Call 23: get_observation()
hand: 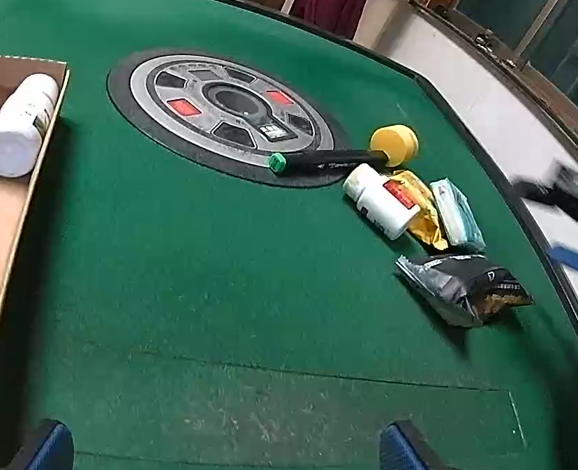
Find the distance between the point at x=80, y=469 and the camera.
4.9 inches
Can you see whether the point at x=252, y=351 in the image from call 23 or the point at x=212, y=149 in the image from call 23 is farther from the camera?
the point at x=212, y=149 in the image from call 23
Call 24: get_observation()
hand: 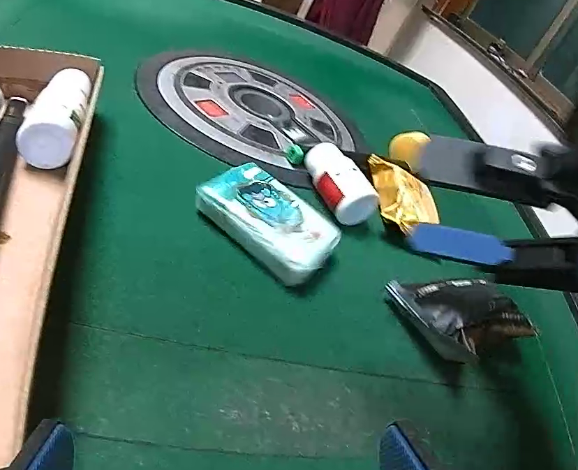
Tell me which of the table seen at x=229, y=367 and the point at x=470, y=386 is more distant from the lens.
the point at x=470, y=386
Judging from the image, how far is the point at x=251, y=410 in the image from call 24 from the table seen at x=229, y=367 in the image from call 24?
0.9 inches
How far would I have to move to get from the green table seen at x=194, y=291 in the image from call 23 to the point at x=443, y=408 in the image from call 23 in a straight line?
6.3 inches
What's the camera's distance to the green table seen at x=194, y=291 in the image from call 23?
8.2 inches
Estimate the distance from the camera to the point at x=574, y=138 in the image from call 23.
43.0 inches
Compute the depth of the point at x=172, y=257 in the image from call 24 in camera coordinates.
8.4 inches
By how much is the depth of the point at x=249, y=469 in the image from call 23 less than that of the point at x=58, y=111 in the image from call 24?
1.8 inches
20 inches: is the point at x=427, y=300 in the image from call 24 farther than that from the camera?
no
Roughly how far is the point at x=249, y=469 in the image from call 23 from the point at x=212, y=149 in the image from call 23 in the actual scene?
8.6 inches
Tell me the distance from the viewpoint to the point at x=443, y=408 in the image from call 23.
9.0 inches
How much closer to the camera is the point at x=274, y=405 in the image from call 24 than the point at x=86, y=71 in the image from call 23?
5.3 inches
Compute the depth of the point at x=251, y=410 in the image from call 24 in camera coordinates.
6.8 inches
